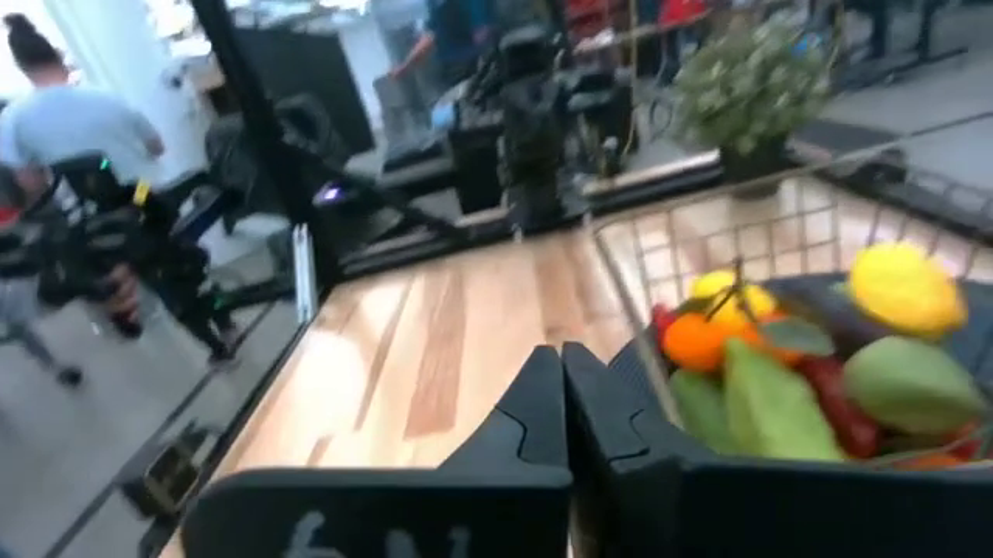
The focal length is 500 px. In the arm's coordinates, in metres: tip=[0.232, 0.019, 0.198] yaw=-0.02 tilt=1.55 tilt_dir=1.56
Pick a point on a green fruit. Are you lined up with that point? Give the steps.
Green fruit: at (908, 385)
Spot straight below the gripper: below the image
Offset right in the image ≈ 0.158 m
Offset up in the image ≈ 0.111 m
Image right, in the arm's axes = (cos(yaw), sin(yaw)) = (cos(-0.02), sin(-0.02)) = (1.000, -0.020)
Image up, in the arm's axes = (-sin(yaw), cos(yaw)) = (0.020, 1.000)
Move = offset right × image right + offset up × image up = 0.158 × (1.000, -0.020) + 0.111 × (0.020, 1.000) = (0.160, 0.108) m
New position = tip + move = (0.232, 0.019) + (0.160, 0.108) = (0.392, 0.127) m
Length of the move = √(0.160² + 0.108²) = 0.193 m
Lined up (within 0.02 m)? 0.193 ≥ 0.02, so no
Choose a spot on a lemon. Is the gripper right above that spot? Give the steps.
Lemon: at (902, 287)
Spot straight below the gripper: below the image
Offset right in the image ≈ 0.210 m
Offset up in the image ≈ 0.190 m
Image right, in the arm's axes = (cos(yaw), sin(yaw)) = (cos(-0.02), sin(-0.02)) = (1.000, -0.020)
Image up, in the arm's axes = (-sin(yaw), cos(yaw)) = (0.020, 1.000)
Move = offset right × image right + offset up × image up = 0.210 × (1.000, -0.020) + 0.190 × (0.020, 1.000) = (0.214, 0.186) m
New position = tip + move = (0.232, 0.019) + (0.214, 0.186) = (0.446, 0.205) m
Length of the move = √(0.214² + 0.186²) = 0.284 m
Lined up (within 0.02 m)? 0.284 ≥ 0.02, so no
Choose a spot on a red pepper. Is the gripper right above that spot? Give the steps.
Red pepper: at (857, 428)
Spot straight below the gripper: below the image
Offset right in the image ≈ 0.132 m
Offset up in the image ≈ 0.110 m
Image right, in the arm's axes = (cos(yaw), sin(yaw)) = (cos(-0.02), sin(-0.02)) = (1.000, -0.020)
Image up, in the arm's axes = (-sin(yaw), cos(yaw)) = (0.020, 1.000)
Move = offset right × image right + offset up × image up = 0.132 × (1.000, -0.020) + 0.110 × (0.020, 1.000) = (0.134, 0.107) m
New position = tip + move = (0.232, 0.019) + (0.134, 0.107) = (0.366, 0.126) m
Length of the move = √(0.134² + 0.107²) = 0.171 m
Lined up (within 0.02 m)? 0.171 ≥ 0.02, so no
